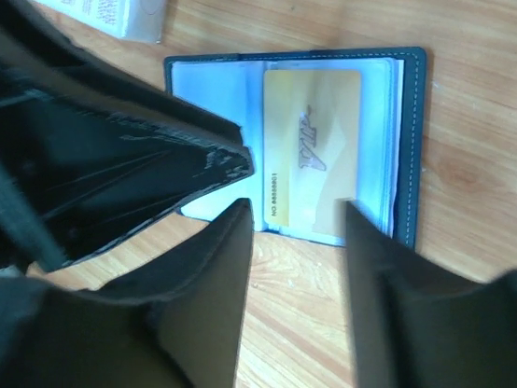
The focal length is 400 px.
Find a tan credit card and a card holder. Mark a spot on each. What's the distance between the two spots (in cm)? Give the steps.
Tan credit card: at (313, 96), depth ≈ 20.4 cm
Card holder: at (216, 80), depth ≈ 22.8 cm
Offset in the image plane ≈ 5.5 cm
Depth offset = 22.8 - 20.4 = 2.4 cm
Straight-line distance = √(offset in the image plane² + depth offset²) = √(5.5² + 2.4²) = 6.0 cm
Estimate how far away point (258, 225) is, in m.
0.233
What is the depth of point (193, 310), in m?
0.067
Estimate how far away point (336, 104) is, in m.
0.198
